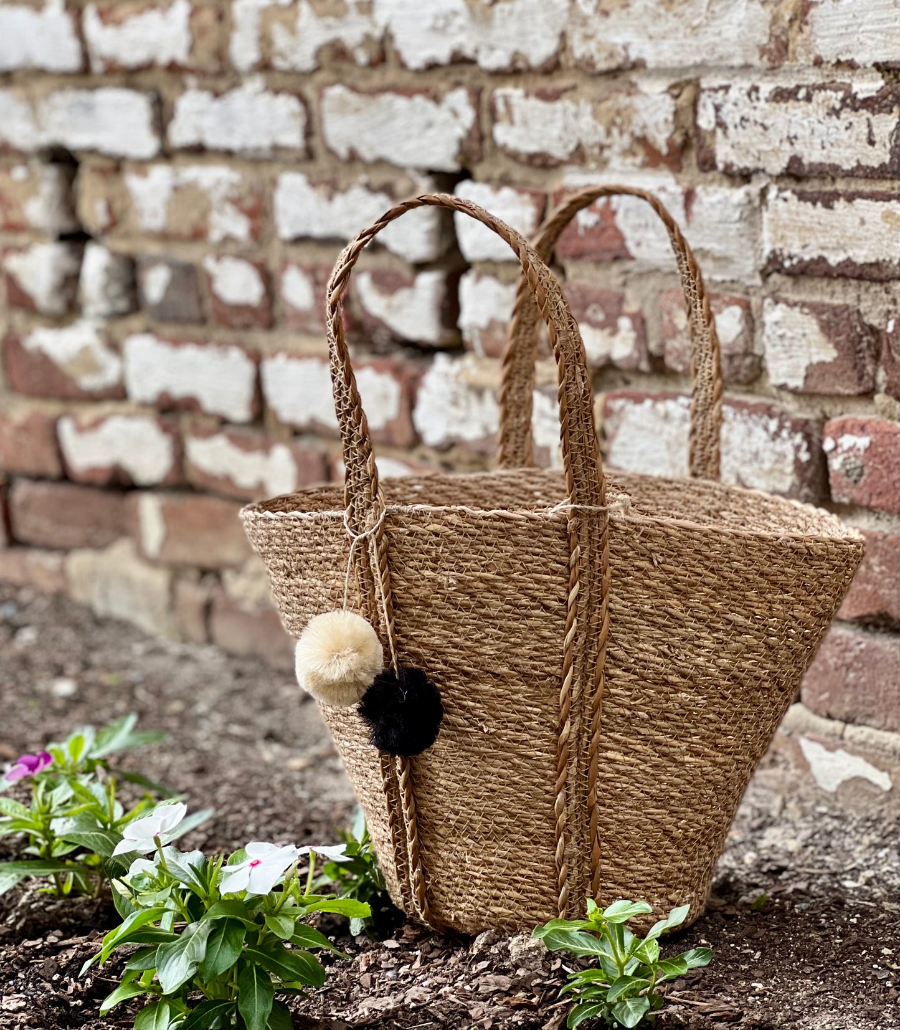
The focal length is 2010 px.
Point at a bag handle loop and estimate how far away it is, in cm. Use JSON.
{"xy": [563, 351], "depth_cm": 149.5}
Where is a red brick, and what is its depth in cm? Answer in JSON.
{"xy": [249, 463], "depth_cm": 239.5}
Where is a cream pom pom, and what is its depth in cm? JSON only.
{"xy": [338, 657], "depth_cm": 150.1}
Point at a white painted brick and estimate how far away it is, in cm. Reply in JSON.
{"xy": [742, 442], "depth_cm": 191.6}
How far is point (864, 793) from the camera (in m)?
1.906
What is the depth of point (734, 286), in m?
1.893
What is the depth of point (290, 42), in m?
2.201
